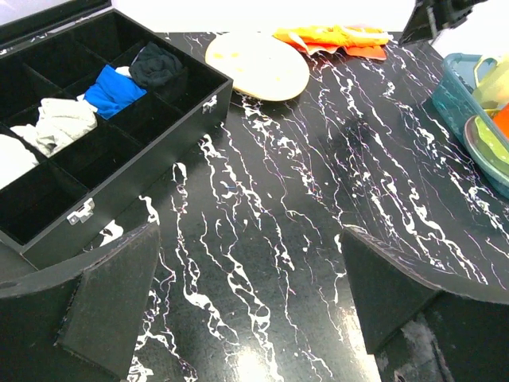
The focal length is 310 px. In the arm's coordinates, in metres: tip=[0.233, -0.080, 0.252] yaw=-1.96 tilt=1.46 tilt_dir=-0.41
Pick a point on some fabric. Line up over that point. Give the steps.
Fabric: at (21, 161)
Spot straight below the gripper: (207, 328)
Offset right in the image ≈ -0.231 m
Offset up in the image ≈ 0.156 m
Image right, in the arm's axes = (cos(yaw), sin(yaw)) = (cos(-1.96), sin(-1.96)) = (-0.379, -0.925)
Image up, in the arm's axes = (-sin(yaw), cos(yaw)) = (0.925, -0.379)
Move = offset right × image right + offset up × image up = -0.231 × (-0.379, -0.925) + 0.156 × (0.925, -0.379) = (0.232, 0.155) m
New position = tip + move = (0.233, -0.080) + (0.232, 0.155) = (0.465, 0.075) m
Distance to move = √(0.232² + 0.155²) = 0.279 m
Lined up to begin with (within 0.02 m)? 0.279 ≥ 0.02, so no
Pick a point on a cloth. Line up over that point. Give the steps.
Cloth: at (114, 91)
Spot straight below the gripper: (207, 328)
Offset right in the image ≈ -0.162 m
Offset up in the image ≈ 0.287 m
Image right, in the arm's axes = (cos(yaw), sin(yaw)) = (cos(-1.96), sin(-1.96)) = (-0.379, -0.925)
Image up, in the arm's axes = (-sin(yaw), cos(yaw)) = (0.925, -0.379)
Move = offset right × image right + offset up × image up = -0.162 × (-0.379, -0.925) + 0.287 × (0.925, -0.379) = (0.327, 0.041) m
New position = tip + move = (0.233, -0.080) + (0.327, 0.041) = (0.560, -0.039) m
Distance to move = √(0.327² + 0.041²) = 0.330 m
Lined up to begin with (within 0.02 m)? 0.330 ≥ 0.02, so no
